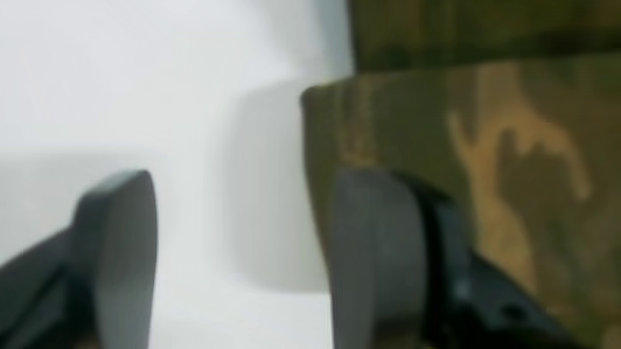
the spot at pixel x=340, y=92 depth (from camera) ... 149 millimetres.
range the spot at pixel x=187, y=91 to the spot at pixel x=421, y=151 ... 67 millimetres.
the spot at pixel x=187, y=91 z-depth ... 175 millimetres.
